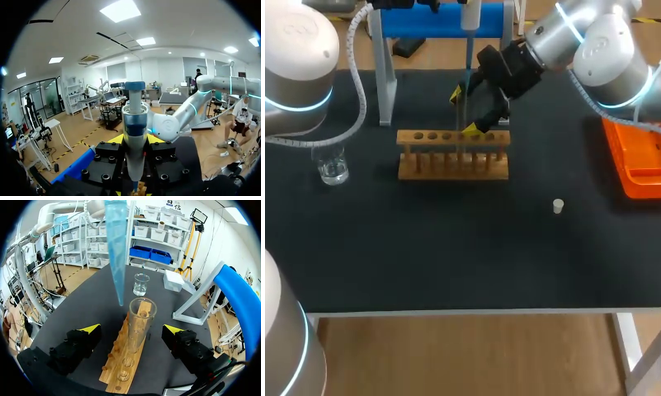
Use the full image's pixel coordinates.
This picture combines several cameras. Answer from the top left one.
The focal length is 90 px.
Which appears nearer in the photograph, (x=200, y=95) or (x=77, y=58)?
(x=200, y=95)

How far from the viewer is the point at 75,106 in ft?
12.40

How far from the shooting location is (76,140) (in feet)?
5.69

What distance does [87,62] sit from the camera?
158.20 inches

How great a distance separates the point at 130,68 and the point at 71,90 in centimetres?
384.7

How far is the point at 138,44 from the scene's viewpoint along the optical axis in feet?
9.20

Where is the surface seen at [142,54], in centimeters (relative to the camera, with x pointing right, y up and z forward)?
(43.6, 243.9, 392.2)

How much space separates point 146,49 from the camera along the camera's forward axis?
10.505ft

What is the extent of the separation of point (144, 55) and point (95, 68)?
3476 millimetres

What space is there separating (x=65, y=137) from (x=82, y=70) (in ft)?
13.34

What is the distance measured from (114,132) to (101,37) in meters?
2.69

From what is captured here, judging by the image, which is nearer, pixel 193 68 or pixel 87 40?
pixel 87 40

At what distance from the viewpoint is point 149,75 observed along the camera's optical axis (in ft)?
16.53

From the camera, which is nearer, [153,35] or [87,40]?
[87,40]

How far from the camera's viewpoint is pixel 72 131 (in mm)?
2133

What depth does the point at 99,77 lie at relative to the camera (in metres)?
5.70

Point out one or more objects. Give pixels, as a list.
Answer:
- pipette [134, 118]

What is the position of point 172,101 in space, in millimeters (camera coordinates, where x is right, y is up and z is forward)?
(813, 3, 1715)
